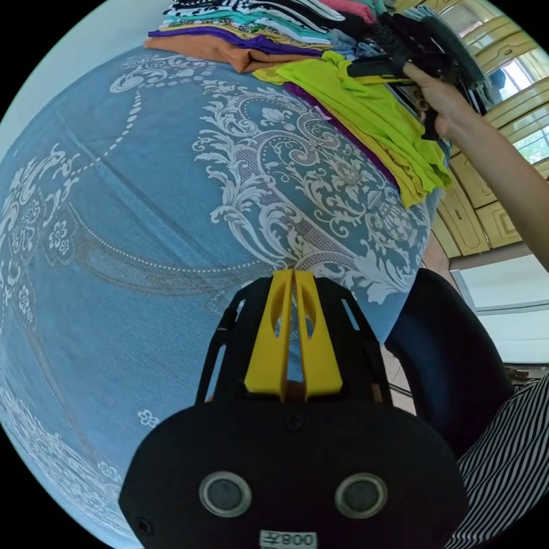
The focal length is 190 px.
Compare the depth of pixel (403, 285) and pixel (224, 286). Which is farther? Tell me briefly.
That's pixel (403, 285).
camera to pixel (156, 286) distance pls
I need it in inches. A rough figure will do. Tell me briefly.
It's roughly 8 inches from the lens.
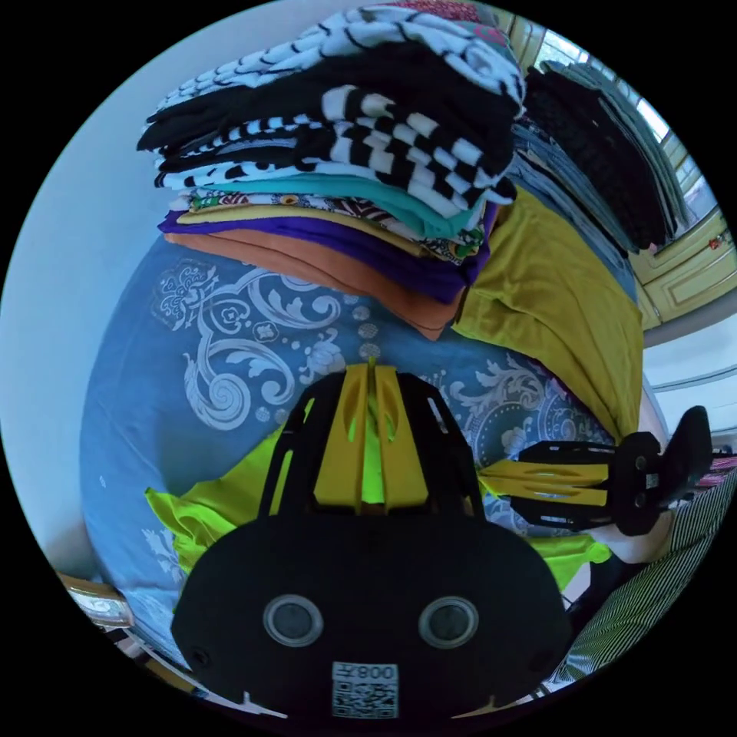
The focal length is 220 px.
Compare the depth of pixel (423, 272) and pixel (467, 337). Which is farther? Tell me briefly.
That's pixel (467, 337).
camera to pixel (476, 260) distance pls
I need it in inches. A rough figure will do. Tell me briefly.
It's roughly 7 inches from the lens.
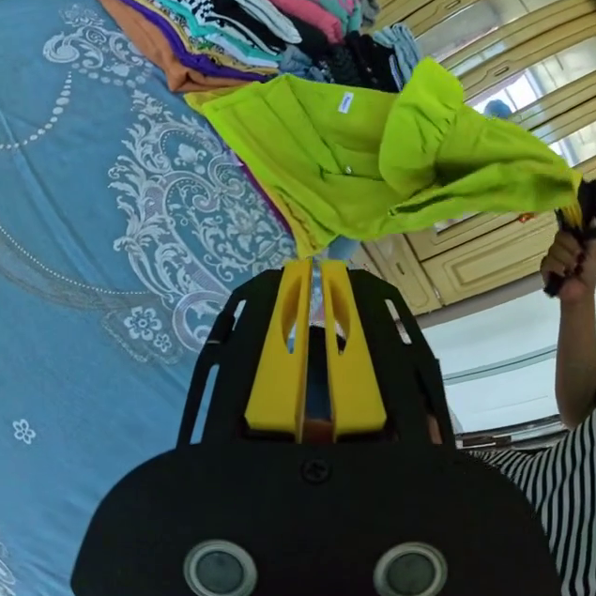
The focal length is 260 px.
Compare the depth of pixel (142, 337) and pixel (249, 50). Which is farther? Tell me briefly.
That's pixel (249, 50).
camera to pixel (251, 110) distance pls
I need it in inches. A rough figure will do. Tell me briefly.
It's roughly 18 inches from the lens.
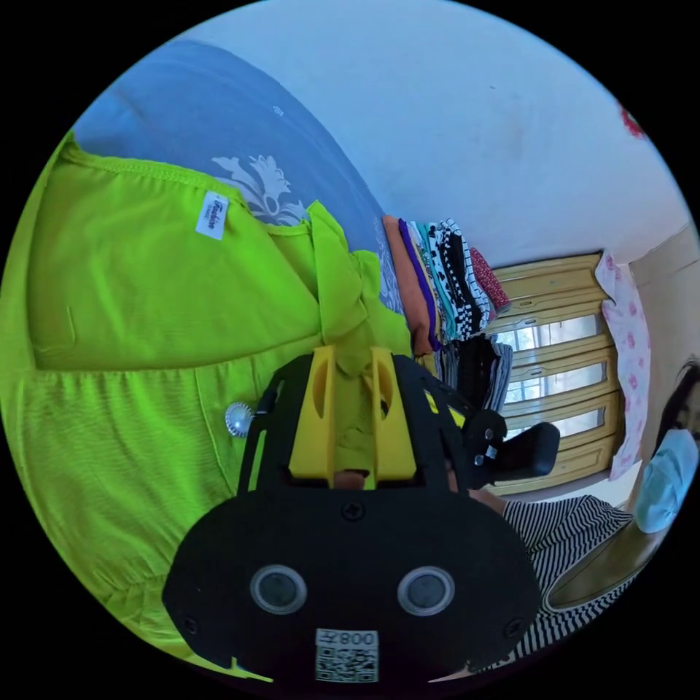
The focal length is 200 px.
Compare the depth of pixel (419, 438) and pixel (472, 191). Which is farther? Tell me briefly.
That's pixel (472, 191).
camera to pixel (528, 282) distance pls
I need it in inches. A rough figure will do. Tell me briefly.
It's roughly 55 inches from the lens.
